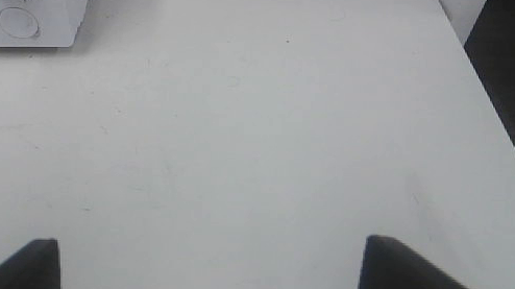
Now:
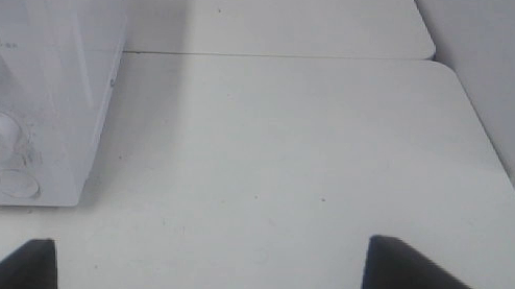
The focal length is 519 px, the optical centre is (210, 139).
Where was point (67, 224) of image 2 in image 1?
[64, 65]
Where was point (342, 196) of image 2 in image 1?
[304, 39]
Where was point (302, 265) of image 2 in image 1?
[268, 88]
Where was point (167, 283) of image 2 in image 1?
[153, 103]
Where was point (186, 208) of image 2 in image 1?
[167, 51]
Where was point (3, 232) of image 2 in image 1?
[9, 71]
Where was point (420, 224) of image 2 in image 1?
[370, 57]
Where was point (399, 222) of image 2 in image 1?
[352, 56]
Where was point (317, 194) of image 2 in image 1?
[282, 38]
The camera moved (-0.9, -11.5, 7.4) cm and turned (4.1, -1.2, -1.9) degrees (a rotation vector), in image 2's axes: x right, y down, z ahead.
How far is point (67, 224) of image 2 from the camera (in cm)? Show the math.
Match in image 1: (64, 65)
Lens distortion: small
Without the rotation = (64, 65) rotated by (-4.1, 1.2, 1.9) degrees = (79, 98)
Disparity in y = 98 − 224 = -126 px
Pixels from centre = 98 − 139 = -41 px
Depth = (focal length × move down − pixels from centre × move ahead) ÷ disparity = (519 × (-11.5) − (-41) × 7.4) ÷ (-126) = (-5968.5 − (-303.4)) ÷ (-126) = -5665.1 ÷ (-126) = 45.0 cm
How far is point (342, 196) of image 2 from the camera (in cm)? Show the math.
Match in image 1: (304, 39)
Lens distortion: small
Without the rotation = (304, 39) rotated by (-4.1, 1.2, 1.9) degrees = (317, 80)
Disparity in y = 80 − 196 = -116 px
Pixels from centre = 80 − 139 = -59 px
Depth = (focal length × move down − pixels from centre × move ahead) ÷ disparity = (519 × (-11.5) − (-59) × 7.4) ÷ (-116) = (-5968.5 − (-436.6)) ÷ (-116) = -5531.9 ÷ (-116) = 47.7 cm
